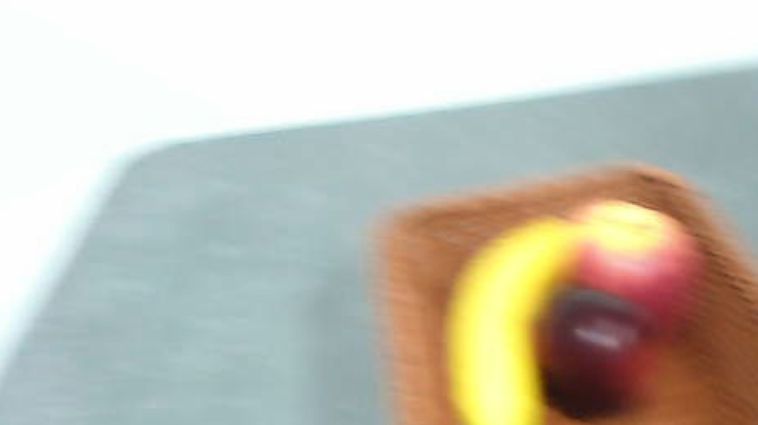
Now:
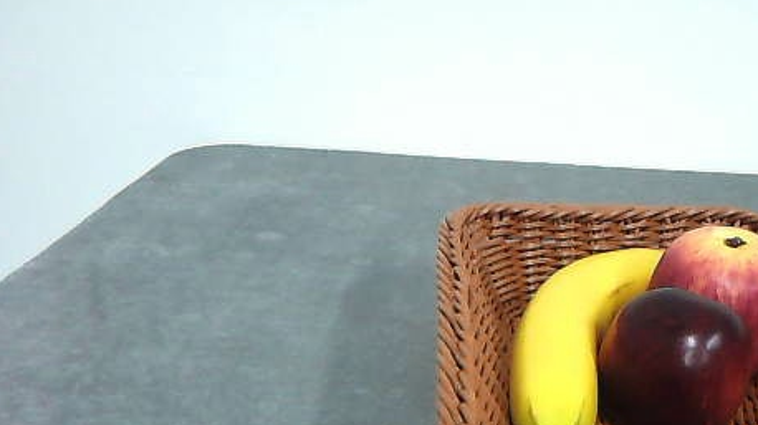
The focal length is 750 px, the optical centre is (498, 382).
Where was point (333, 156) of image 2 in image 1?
[267, 136]
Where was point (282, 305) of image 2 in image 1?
[252, 324]
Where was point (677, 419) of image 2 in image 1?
[605, 404]
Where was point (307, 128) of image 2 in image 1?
[236, 113]
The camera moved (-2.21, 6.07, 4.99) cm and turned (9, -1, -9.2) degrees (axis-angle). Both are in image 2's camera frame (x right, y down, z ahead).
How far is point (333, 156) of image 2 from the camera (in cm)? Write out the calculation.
Match in image 1: (267, 136)
Lens distortion: small
Corrected for the turn = (267, 136) rotated by (-9, 1, 9.2) degrees = (321, 231)
Shift in y = 231 - 156 = 75 px
Pixels from centre = 231 - 382 = -151 px
Depth = (focal length * move down - pixels from centre * move ahead) / shift = (750 * 6.07 - (-151) * 4.99) / 75 = (4552.5 - (-753.49)) / 75 = 5305.99 / 75 = 70.7 cm
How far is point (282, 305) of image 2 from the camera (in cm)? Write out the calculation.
Match in image 1: (252, 324)
Lens distortion: small
Corrected for the turn = (252, 324) rotated by (-9, 1, 9.2) degrees = (270, 404)
Shift in y = 404 - 305 = 99 px
Pixels from centre = 404 - 382 = 22 px
Depth = (focal length * move down - pixels from centre * move ahead) / shift = (750 * 6.07 - 22 * 4.99) / 99 = (4552.5 - 109.78) / 99 = 4442.72 / 99 = 44.9 cm
